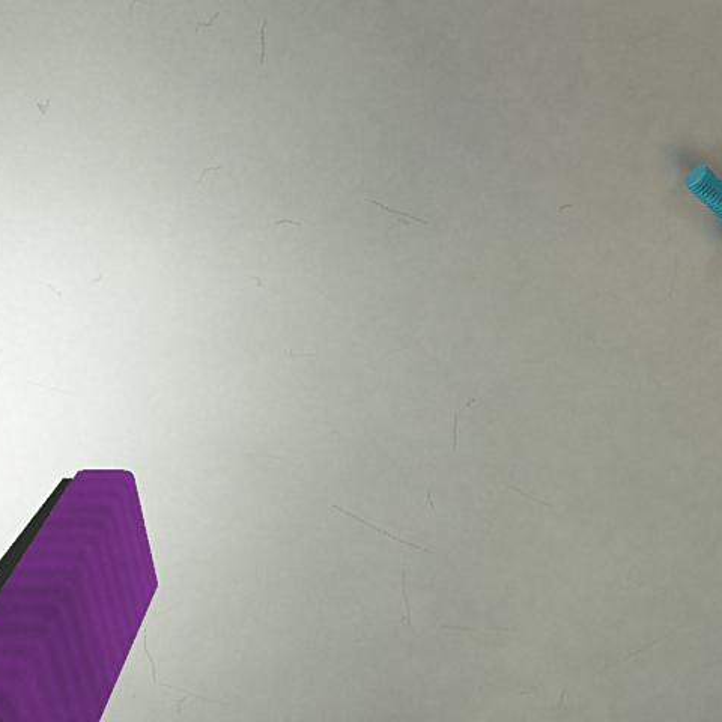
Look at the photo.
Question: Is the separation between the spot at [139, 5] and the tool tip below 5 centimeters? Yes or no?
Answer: No

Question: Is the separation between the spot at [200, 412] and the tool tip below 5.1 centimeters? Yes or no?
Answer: No

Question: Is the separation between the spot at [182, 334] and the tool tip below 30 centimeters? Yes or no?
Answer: Yes

